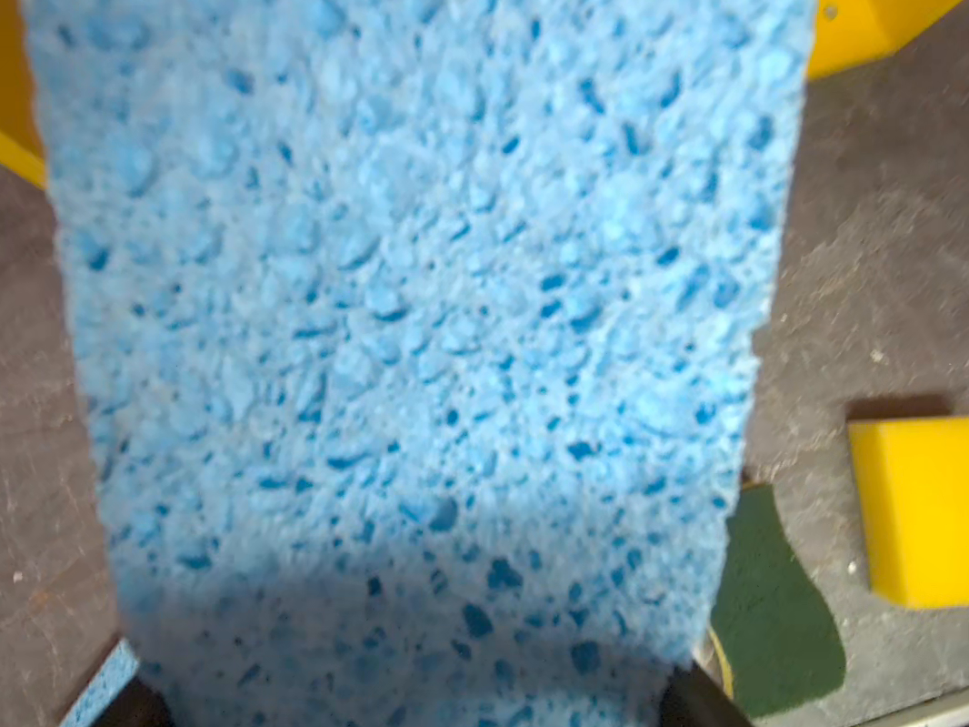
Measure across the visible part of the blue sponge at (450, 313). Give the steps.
Actual span ~ 7.1 cm
Endpoints: (66, 313), (768, 313)
Apparent span = 768 - 66 = 702 px
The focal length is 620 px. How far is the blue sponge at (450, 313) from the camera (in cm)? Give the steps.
Distance = focal length * actual span / apparent span = 620 * 7.1 / 702 = 6.3 cm
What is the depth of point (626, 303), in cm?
6.2
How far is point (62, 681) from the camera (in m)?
0.373
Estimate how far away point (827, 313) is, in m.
0.403
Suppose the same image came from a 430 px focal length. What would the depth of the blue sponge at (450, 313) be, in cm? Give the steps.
Distance = focal length * actual span / apparent span = 430 * 7.1 / 702 = 4.3 cm
